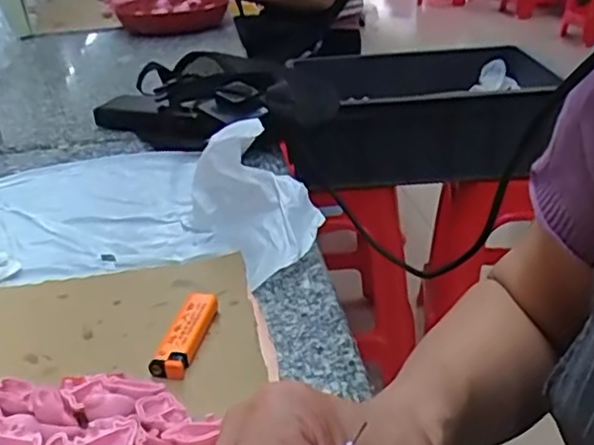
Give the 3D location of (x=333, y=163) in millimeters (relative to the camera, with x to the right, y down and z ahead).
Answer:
(66, -109, 1235)

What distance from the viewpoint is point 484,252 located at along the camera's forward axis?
1.51 meters

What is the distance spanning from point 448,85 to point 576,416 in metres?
1.40

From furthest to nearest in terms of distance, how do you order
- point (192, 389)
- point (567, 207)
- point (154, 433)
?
point (192, 389)
point (154, 433)
point (567, 207)

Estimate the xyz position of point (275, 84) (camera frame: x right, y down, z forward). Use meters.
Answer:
(-0.026, -0.164, 0.798)

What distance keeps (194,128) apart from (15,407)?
54.7 cm

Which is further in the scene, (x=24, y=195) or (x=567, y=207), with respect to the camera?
(x=24, y=195)

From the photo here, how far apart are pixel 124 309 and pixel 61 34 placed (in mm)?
1281

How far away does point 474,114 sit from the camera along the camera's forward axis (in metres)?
1.28

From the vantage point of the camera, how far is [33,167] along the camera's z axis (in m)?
0.78

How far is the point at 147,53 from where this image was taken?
1.35 metres

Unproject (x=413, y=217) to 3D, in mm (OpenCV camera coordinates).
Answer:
(308, -12, 1763)

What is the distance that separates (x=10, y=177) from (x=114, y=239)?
0.24m

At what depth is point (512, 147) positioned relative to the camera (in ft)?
4.36

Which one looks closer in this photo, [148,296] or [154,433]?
[154,433]

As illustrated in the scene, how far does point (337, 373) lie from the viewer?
0.42m

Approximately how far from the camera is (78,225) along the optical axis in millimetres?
620

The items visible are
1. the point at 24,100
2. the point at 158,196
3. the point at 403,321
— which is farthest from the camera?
the point at 403,321

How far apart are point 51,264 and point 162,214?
0.12 m

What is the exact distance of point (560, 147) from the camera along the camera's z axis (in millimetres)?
331

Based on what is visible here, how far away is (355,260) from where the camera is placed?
1.85 meters

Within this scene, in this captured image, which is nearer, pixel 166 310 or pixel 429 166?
pixel 166 310

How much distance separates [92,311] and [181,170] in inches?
11.41
